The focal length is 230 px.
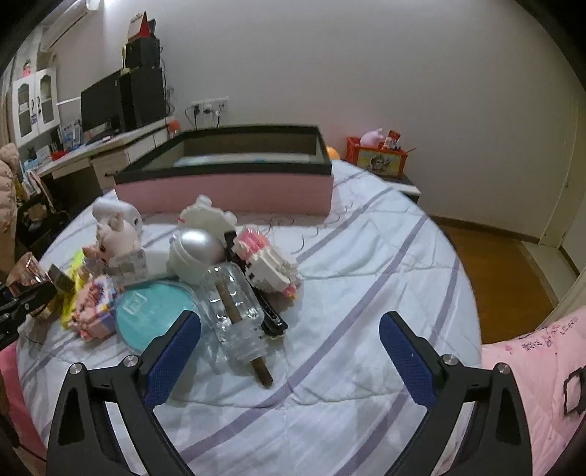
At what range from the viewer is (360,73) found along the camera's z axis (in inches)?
37.15

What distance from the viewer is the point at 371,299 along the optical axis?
0.512ft

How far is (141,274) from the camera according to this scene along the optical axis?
131 mm

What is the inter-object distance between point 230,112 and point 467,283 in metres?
1.427

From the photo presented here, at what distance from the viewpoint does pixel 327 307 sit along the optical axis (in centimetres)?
15.3

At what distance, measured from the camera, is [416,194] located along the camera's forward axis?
3.394 feet

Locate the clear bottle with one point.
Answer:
(236,311)

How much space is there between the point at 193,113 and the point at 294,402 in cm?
153.7

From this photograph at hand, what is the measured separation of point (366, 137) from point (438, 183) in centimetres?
72.7

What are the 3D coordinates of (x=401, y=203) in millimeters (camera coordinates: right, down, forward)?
(152, -64, 272)

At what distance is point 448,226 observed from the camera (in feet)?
5.025

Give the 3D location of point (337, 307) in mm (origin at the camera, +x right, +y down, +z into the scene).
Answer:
(34, 39, 152)

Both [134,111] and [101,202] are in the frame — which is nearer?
[101,202]

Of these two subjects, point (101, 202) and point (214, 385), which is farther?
point (101, 202)

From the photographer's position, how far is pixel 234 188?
231mm

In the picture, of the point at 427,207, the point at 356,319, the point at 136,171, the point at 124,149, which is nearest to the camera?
the point at 356,319

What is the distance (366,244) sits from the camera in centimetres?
20.4

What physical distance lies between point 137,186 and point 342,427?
31.1 centimetres
